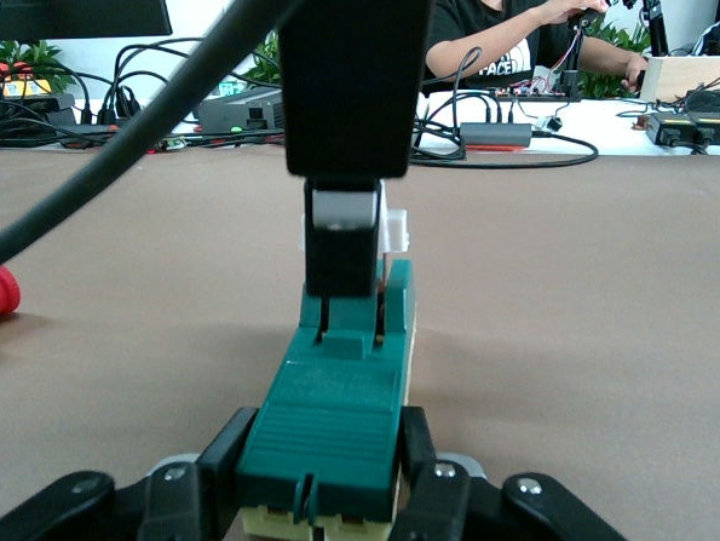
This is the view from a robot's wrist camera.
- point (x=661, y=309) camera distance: 24.8 cm.
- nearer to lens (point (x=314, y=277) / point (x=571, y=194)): Point (x=314, y=277).
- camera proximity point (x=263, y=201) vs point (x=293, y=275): Point (x=293, y=275).
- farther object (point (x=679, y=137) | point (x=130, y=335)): Point (x=679, y=137).
